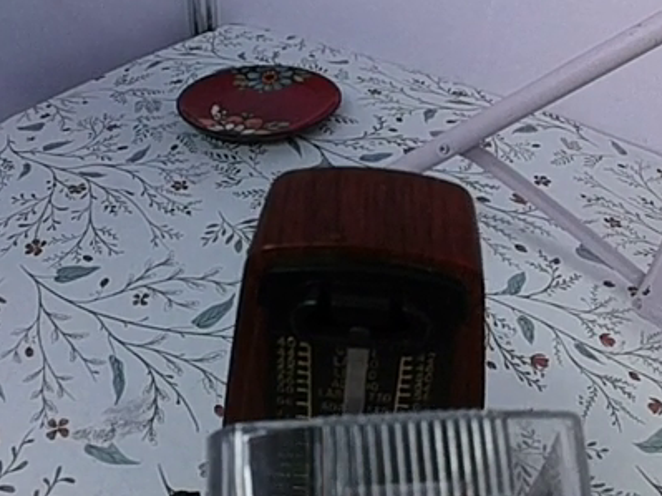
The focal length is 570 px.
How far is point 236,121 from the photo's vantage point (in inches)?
20.24

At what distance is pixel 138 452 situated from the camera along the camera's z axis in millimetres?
265

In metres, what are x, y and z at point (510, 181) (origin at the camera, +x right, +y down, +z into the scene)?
(0.095, -0.035, 0.288)

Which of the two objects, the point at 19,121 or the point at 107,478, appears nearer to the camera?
the point at 107,478

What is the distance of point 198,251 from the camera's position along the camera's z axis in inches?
15.18

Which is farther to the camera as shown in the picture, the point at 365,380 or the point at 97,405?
the point at 97,405

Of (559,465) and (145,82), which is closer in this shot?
(559,465)

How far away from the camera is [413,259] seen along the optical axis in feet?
0.29

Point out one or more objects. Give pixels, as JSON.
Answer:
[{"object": "clear plastic cover", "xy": [397, 483]}]

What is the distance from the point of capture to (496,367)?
0.31 meters

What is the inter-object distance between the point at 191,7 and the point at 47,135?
35.7cm

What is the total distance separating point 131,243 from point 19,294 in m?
0.09

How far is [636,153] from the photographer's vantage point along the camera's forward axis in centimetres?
51.1

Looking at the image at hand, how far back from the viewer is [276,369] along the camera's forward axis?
0.10 metres

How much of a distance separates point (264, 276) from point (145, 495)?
0.21 meters

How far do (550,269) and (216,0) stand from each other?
628 millimetres

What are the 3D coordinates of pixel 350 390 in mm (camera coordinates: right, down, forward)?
(4, 26, 102)

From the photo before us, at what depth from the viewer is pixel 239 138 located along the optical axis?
0.49 metres
